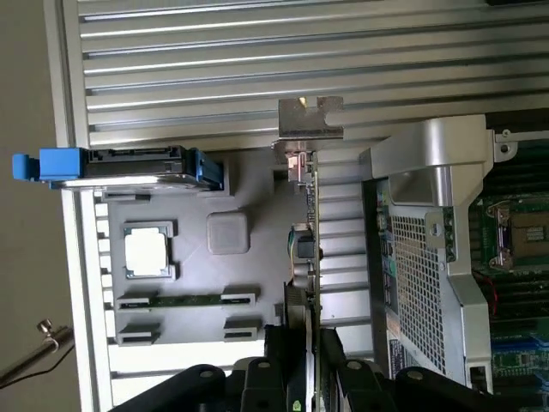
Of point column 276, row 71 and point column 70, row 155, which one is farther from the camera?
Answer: Point column 276, row 71
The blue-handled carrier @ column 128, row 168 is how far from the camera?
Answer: 222 mm
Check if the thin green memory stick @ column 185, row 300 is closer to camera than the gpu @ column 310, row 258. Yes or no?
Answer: No
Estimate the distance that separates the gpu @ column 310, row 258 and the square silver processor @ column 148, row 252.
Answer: 260 mm
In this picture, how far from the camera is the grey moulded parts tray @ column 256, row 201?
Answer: 372 mm
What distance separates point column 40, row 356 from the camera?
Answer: 509 mm
